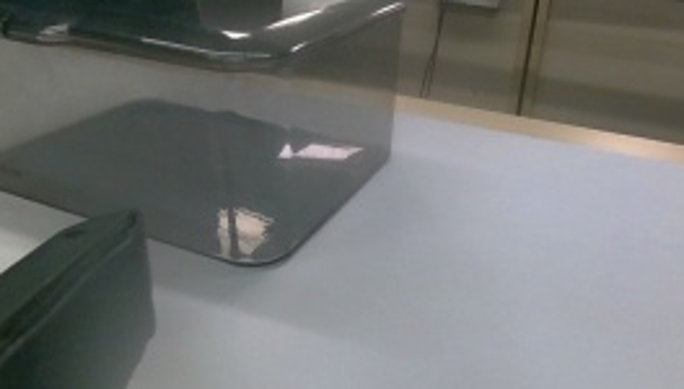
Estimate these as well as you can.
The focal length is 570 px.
Give me the range from the camera to the surface at [433, 195]. Measure in m.
Approximately 0.331m.

I wonder if the surface at [262, 136] is further away from the camera than the surface at [389, 35]. Answer yes or no.
No.

what is distance of the surface at [53, 294] to the camera
Measure in m.
Maybe 0.068m.

Is the surface at [115, 24] in excess of 0.2m from the lens? Answer yes or no.
Yes.

Which is the far one, the surface at [496, 133] or the surface at [211, 149]?
The surface at [496, 133] is more distant.

I want to know how far the surface at [433, 195] is from the surface at [53, 294]. Measure in m.
Roughly 0.277m.

Taking depth into account, what's the distance between the surface at [115, 24] and the surface at [496, 133] (m)?
Around 0.272m, point to point.

I want to know how far the surface at [211, 149] is from the surface at [389, 35]. Measure in m.
Roughly 0.134m in a straight line.

